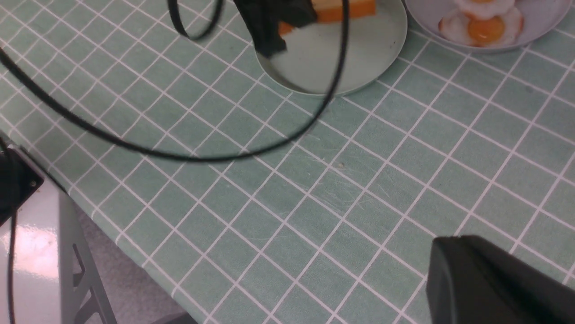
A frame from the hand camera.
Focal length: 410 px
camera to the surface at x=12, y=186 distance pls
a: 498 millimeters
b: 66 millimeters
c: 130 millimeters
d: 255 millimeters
a
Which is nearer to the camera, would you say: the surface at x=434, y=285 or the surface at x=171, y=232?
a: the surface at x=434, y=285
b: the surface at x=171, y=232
a
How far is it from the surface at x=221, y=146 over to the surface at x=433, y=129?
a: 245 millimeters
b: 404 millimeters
a
